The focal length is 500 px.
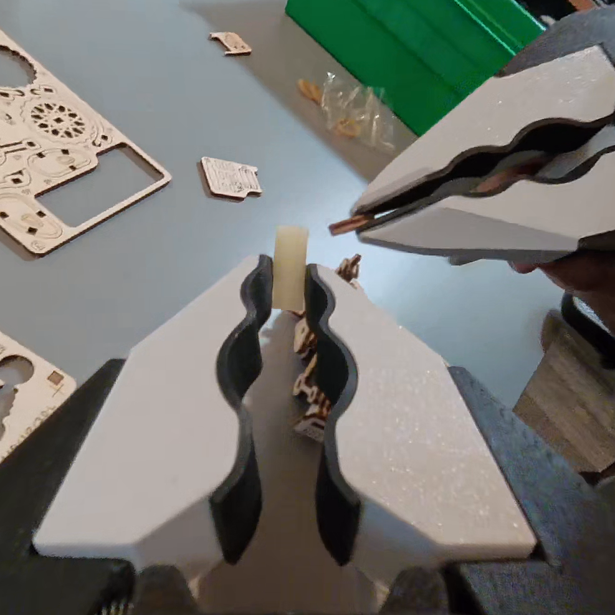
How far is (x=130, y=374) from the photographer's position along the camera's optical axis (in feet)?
0.30

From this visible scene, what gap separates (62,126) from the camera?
24.6 cm

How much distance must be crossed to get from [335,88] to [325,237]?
0.16 meters

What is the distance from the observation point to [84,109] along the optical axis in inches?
10.27

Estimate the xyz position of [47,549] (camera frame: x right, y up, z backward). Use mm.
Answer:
(-33, -31, -63)

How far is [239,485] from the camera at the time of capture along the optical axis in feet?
0.24

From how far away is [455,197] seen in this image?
5.76 inches

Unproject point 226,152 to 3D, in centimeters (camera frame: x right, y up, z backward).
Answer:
(-5.0, 9.6, -30.9)

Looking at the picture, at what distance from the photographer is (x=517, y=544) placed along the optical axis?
0.212 feet

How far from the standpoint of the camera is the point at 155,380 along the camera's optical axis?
0.294 ft

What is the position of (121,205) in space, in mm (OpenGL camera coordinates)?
(-88, 49, -236)

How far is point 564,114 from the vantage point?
16.0cm

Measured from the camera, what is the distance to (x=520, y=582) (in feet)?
0.20
